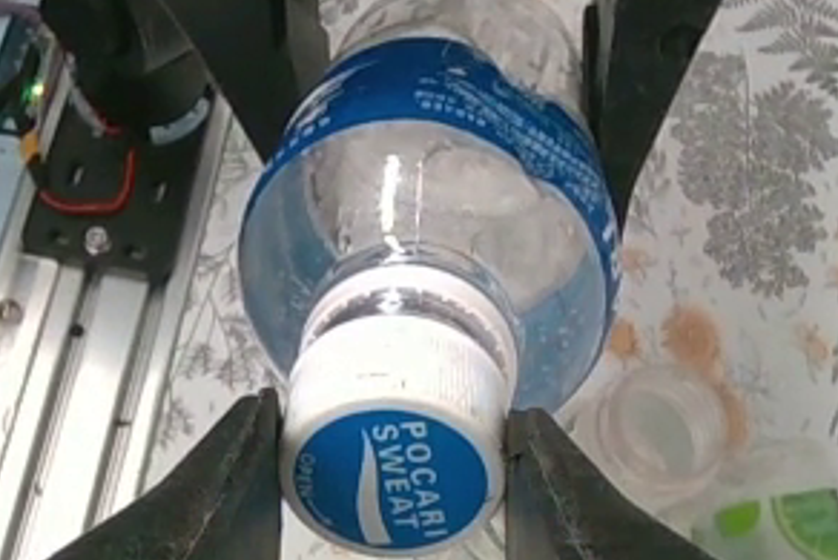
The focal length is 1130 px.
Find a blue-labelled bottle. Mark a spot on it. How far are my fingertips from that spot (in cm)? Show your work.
Where the fingertips would meet: at (397, 431), depth ~ 14.9 cm
Blue-labelled bottle: at (449, 190), depth ~ 17.2 cm
Forward = object depth - fingertip depth = 17.2 - 14.9 = 2.3 cm
Right of the fingertips ~ 0.8 cm
Down from the fingertips ~ -3.3 cm
Distance = sqrt(forward**2 + right**2 + down**2) = sqrt(2.3**2 + 0.8**2 + (-3.3)**2) = 4.1 cm
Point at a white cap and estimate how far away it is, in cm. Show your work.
Location: (397, 440)
Edge pixels: (291, 401), (503, 420)
Span in pixels = sqrt((503 - 291)**2 + (420 - 401)**2) = 213 px
Physical span ~ 2.6 cm
Depth = focal length * physical span / span in pixels = 1130 * 2.6 / 213 = 13.8 cm
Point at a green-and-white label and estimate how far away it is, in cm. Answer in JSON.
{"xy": [793, 544], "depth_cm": 46.9}
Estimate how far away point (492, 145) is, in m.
0.176
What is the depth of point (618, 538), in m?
0.098
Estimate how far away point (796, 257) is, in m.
0.602
